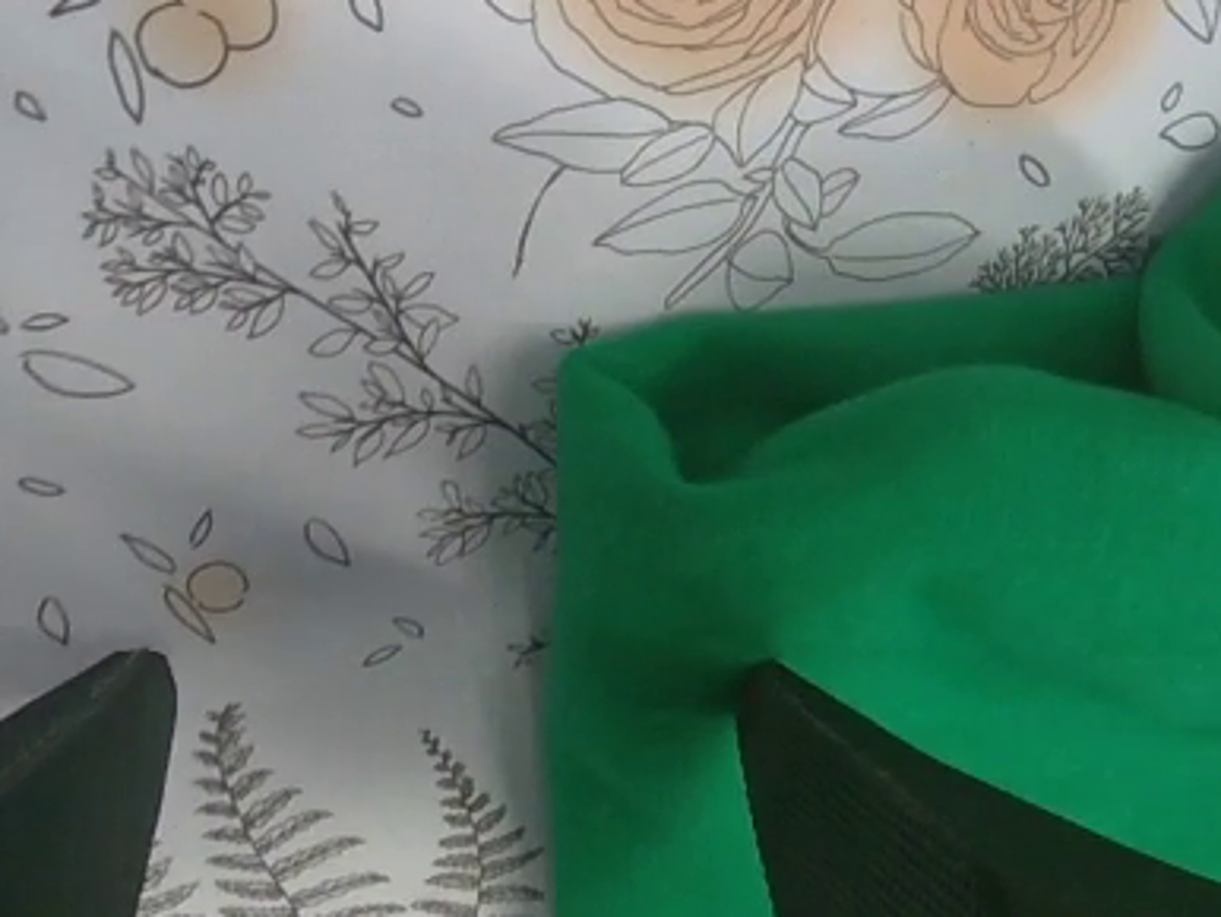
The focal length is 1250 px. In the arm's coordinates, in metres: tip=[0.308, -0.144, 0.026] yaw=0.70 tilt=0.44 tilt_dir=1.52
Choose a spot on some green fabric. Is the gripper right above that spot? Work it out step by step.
Green fabric: at (1130, 542)
Spot straight below the gripper: (413, 622)
Error right in the picture: about 0.077 m
Error up in the picture: about 0.018 m
Picture right, in the arm's axes = (cos(yaw), sin(yaw)) = (cos(0.70), sin(0.70)) = (0.765, 0.644)
Picture up, in the arm's axes = (-sin(yaw), cos(yaw)) = (-0.644, 0.765)
Move = error right * picture right + error up * picture up = 0.077 * (0.765, 0.644) + 0.018 * (-0.644, 0.765) = (0.047, 0.063) m
Target = tip + move = (0.308, -0.144) + (0.047, 0.063) = (0.355, -0.081) m
Length of the move = sqrt(0.047^2 + 0.063^2) = 0.079 m
Lined up (within 0.02 m)? 0.079 >= 0.02, so no
